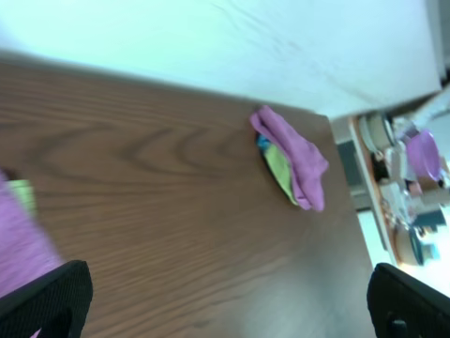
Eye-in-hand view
Quick one: lateral offset from the jaws to the green cloth at pixel [21, 188] in cm? No need to be exact.
18 left
How far ahead, along the approach direction, is the green cloth at pixel [21, 188] from the gripper fingers in cm? No need to be exact. Just the number.
16
